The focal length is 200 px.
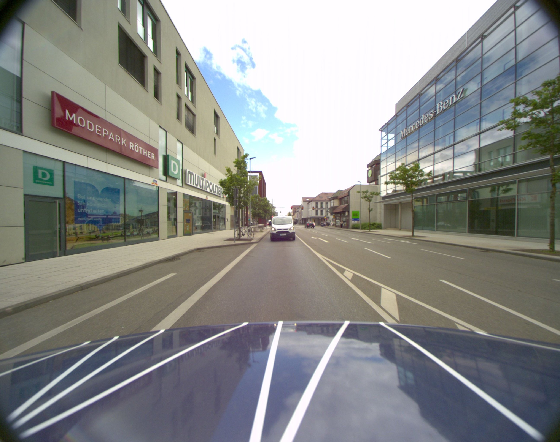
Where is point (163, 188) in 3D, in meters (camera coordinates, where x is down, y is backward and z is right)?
(-2.42, -13.86, -8.26)

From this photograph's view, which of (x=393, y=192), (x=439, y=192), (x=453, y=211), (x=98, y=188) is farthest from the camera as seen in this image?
(x=393, y=192)

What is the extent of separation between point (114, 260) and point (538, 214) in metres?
24.0

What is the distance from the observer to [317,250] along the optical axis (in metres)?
10.4

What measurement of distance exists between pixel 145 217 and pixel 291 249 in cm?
920

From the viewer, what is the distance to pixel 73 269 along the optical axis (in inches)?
253

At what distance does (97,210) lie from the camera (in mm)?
8970

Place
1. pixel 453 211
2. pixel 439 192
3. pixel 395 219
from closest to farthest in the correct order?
pixel 453 211, pixel 439 192, pixel 395 219

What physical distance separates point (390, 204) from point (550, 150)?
23139 mm

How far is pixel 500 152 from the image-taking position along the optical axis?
54.8ft

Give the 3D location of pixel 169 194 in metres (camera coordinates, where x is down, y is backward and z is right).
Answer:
(-2.16, -15.02, -8.50)

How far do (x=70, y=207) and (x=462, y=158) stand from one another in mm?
30532

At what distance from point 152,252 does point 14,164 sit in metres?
5.30

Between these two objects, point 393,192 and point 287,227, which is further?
point 393,192

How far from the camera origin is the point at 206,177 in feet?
69.4

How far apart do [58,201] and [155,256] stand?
3.85m

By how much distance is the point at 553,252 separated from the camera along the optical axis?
9.14 m

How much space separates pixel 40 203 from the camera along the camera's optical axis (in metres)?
6.85

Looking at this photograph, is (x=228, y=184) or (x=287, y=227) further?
(x=287, y=227)

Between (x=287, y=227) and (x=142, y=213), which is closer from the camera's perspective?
(x=142, y=213)

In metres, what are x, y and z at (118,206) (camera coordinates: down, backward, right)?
(-0.89, -10.12, -8.37)

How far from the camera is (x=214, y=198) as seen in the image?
23786 mm

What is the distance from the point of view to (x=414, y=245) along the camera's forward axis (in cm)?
1318
